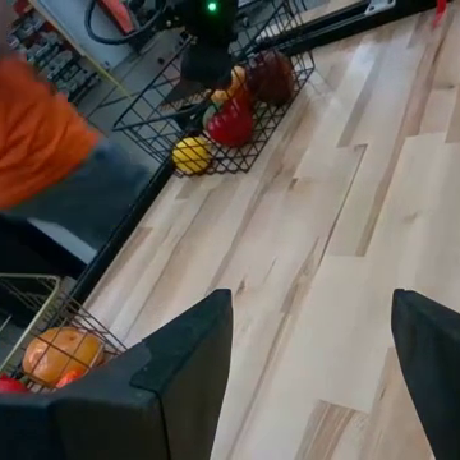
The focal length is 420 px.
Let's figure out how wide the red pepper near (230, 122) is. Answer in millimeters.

61

